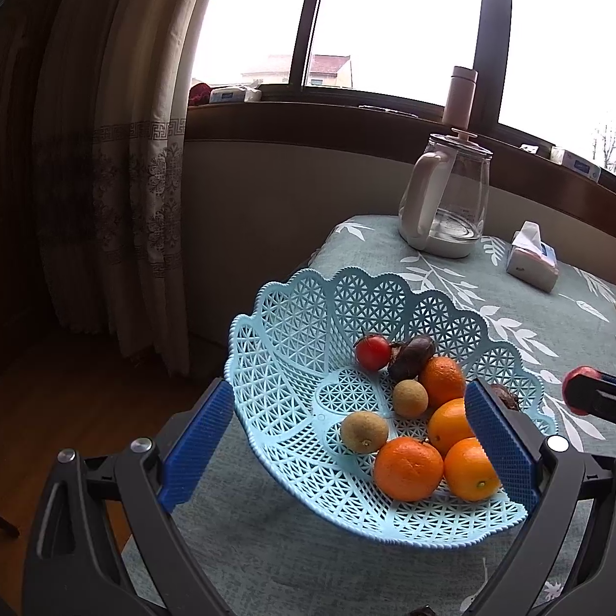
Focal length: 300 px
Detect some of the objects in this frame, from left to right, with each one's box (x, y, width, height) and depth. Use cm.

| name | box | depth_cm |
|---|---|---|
| light blue plastic basket | [225, 267, 331, 281] | 19.8 |
| orange fruit | [373, 437, 70, 65] | 13.5 |
| dark purple fruit | [388, 334, 48, 49] | 21.0 |
| glass electric kettle | [399, 130, 93, 128] | 46.3 |
| orange fruit | [419, 357, 47, 52] | 19.9 |
| orange fruit | [427, 398, 48, 59] | 16.8 |
| orange fruit | [444, 438, 56, 63] | 12.6 |
| tissue pack | [506, 222, 53, 70] | 43.4 |

